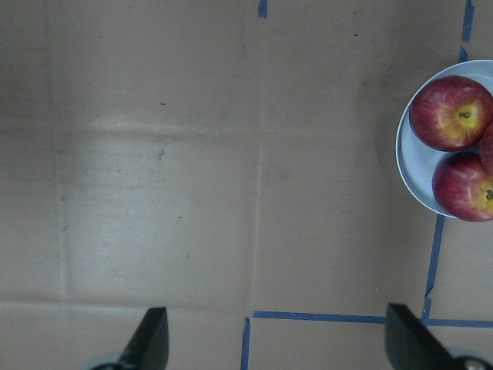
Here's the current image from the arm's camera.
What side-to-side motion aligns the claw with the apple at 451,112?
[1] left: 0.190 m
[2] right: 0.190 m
[2] right: 0.190 m
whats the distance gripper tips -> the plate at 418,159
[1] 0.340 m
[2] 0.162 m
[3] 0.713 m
[1] 0.340 m
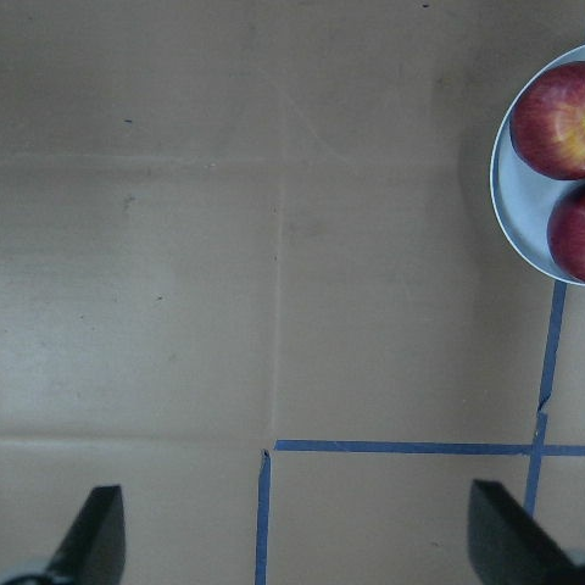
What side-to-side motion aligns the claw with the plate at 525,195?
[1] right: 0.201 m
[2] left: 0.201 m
[1] right: 0.201 m
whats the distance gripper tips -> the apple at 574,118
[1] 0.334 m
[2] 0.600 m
[1] 0.334 m
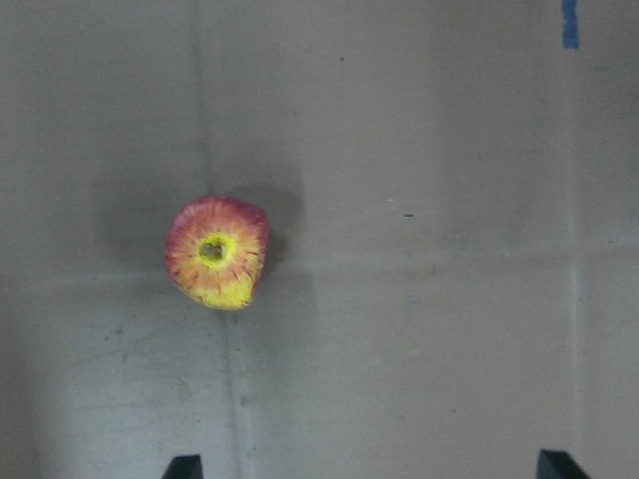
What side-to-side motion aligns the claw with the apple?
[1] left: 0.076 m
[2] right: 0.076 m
[1] left: 0.076 m
